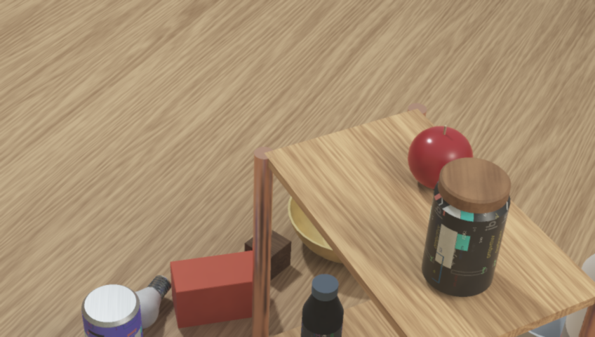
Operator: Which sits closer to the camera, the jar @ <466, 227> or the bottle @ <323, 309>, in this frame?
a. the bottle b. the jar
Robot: b. the jar
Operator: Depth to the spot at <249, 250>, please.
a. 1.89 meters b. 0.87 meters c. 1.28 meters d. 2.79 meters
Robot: c. 1.28 meters
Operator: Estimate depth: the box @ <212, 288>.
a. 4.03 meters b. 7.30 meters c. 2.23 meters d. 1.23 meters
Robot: d. 1.23 meters
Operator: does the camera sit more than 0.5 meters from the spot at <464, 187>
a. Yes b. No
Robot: a. Yes
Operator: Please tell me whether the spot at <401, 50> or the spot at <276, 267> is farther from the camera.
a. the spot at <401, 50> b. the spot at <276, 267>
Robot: a. the spot at <401, 50>
